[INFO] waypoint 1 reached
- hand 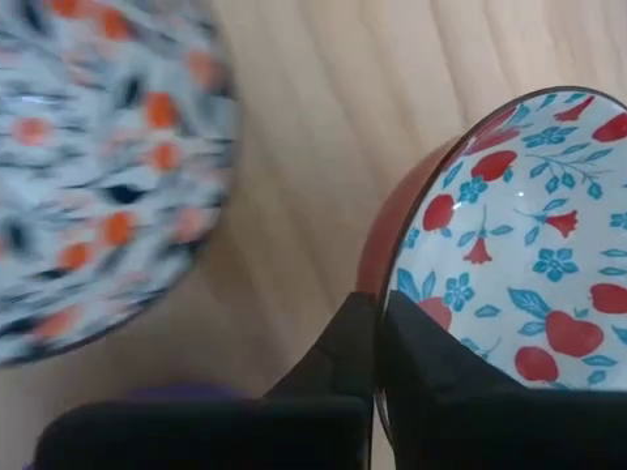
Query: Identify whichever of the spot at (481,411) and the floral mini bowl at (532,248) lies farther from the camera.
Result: I'd go with the floral mini bowl at (532,248).
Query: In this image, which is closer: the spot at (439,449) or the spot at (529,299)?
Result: The spot at (439,449) is nearer.
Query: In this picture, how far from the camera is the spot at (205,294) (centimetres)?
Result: 17.1cm.
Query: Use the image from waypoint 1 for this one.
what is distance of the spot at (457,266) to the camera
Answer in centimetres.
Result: That's 15.4cm.
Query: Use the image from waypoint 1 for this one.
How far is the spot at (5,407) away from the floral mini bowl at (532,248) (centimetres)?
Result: It's about 20.2cm.
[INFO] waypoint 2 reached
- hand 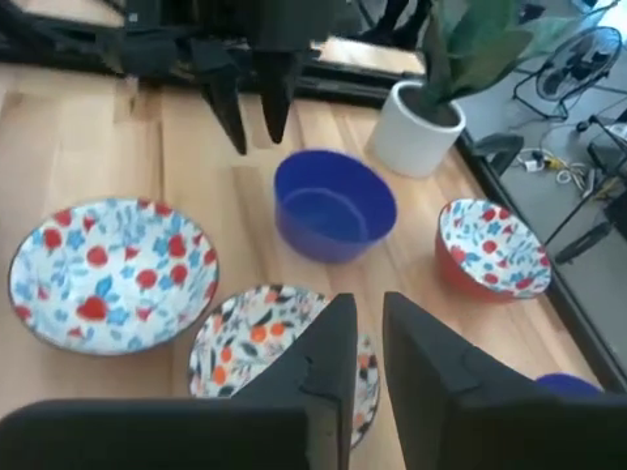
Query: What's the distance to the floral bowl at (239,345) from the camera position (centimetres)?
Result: Close to 29.9cm.
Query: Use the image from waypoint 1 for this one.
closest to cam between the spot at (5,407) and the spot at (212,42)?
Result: The nearer one is the spot at (212,42).
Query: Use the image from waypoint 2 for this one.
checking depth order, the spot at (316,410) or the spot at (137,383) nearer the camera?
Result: The spot at (316,410) is closer.
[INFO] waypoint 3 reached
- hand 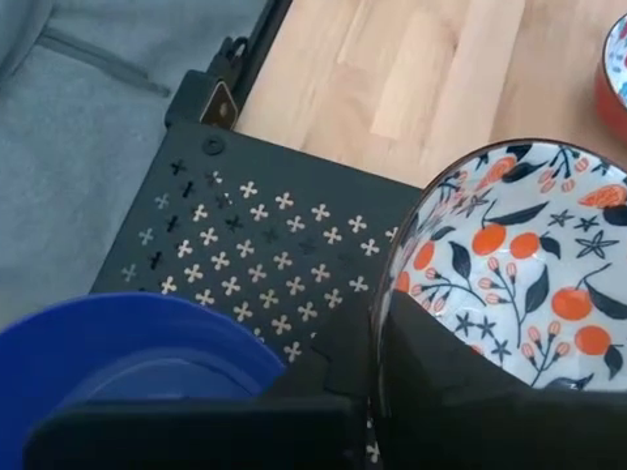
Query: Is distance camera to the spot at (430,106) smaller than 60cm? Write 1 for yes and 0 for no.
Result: 1
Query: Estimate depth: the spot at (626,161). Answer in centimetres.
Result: 32.3cm or so.
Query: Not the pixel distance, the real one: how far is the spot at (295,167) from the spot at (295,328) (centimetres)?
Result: They're about 6.7cm apart.
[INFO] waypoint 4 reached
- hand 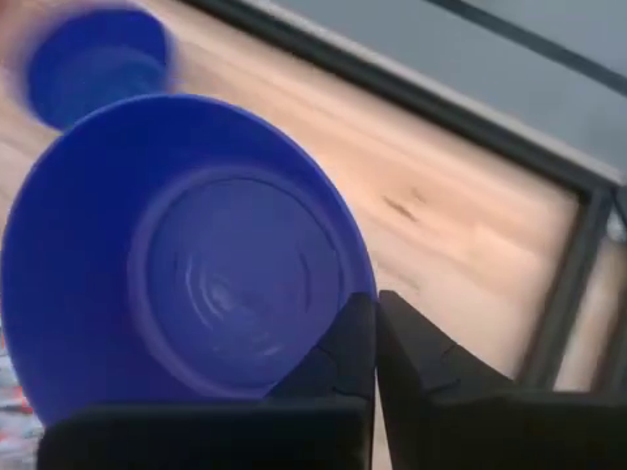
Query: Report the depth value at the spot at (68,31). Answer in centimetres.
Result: About 34.0cm.
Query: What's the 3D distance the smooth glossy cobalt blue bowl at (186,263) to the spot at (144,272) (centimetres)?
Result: That's roughly 1.6cm.
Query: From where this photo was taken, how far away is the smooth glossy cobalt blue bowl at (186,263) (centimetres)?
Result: 15.1cm or so.
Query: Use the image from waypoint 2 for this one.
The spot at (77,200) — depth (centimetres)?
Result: The camera is 36.1cm from the spot at (77,200).
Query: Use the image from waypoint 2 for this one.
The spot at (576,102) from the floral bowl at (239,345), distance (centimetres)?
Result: Straight line: 375.5cm.
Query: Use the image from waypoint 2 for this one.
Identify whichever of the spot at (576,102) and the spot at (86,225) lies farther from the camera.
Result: It's the spot at (576,102).
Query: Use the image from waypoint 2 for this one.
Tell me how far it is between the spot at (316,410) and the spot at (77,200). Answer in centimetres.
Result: That's roughly 38.3cm.
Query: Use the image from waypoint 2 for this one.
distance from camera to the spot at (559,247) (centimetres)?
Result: The depth is 198.8cm.
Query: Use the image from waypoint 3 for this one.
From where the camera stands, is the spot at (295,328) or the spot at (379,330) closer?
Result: The spot at (379,330) sits closer.
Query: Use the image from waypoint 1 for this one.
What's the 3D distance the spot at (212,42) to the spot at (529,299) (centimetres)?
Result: It comes to 14.0cm.
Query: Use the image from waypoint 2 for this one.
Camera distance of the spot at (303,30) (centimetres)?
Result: That's 24.5cm.
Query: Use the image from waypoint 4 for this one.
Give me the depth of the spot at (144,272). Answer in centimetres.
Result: Its depth is about 15.3cm.
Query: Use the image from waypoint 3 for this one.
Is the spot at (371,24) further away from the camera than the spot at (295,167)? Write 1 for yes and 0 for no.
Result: 1
